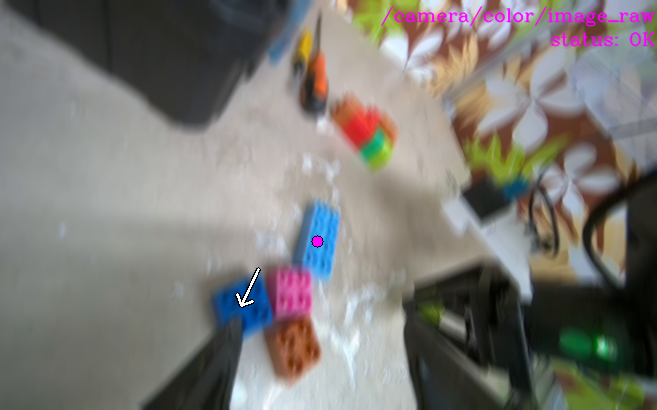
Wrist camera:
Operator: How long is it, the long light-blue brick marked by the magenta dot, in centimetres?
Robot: ~6 cm
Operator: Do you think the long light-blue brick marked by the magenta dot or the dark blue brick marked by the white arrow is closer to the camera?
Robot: the dark blue brick
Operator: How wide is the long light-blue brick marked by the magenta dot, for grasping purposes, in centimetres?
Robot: ~4 cm
